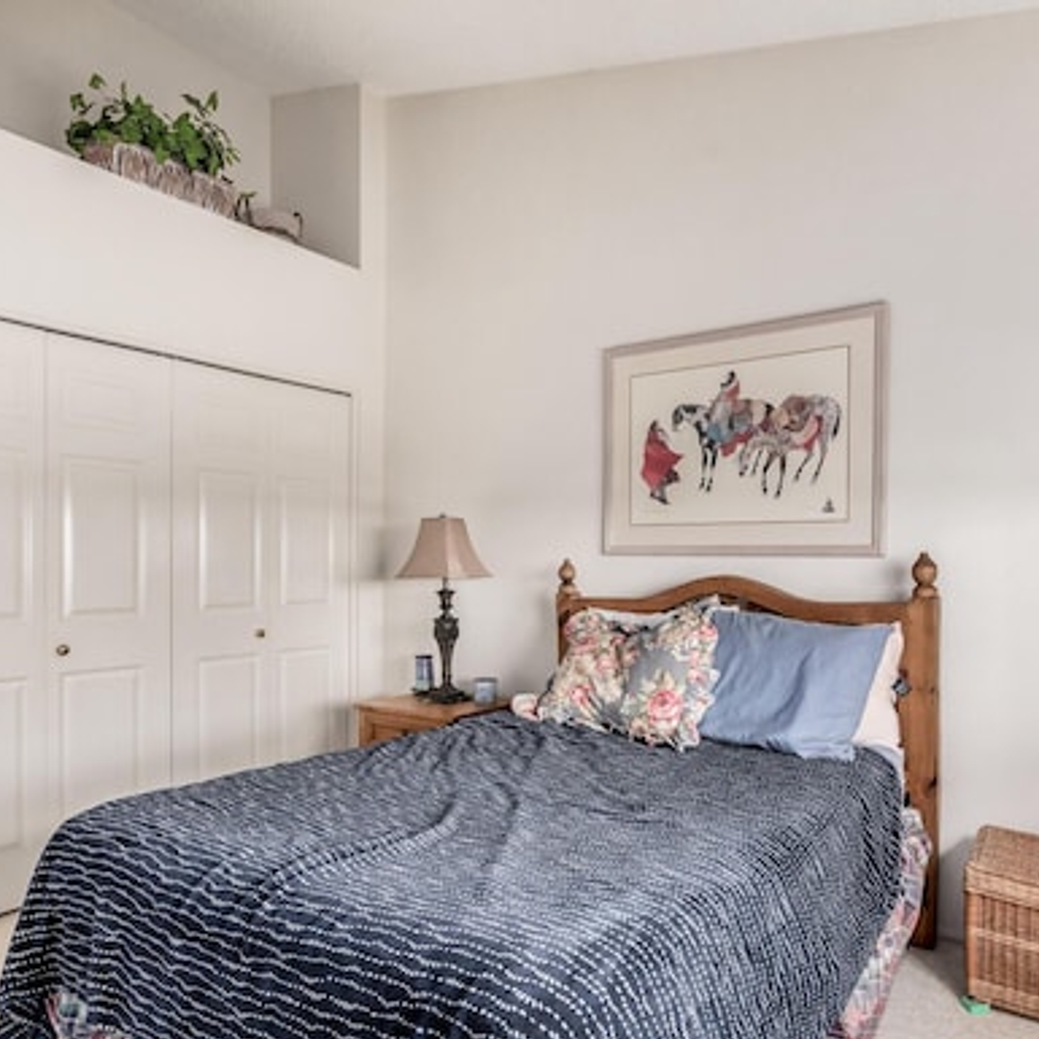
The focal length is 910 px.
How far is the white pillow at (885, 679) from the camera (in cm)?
263.1
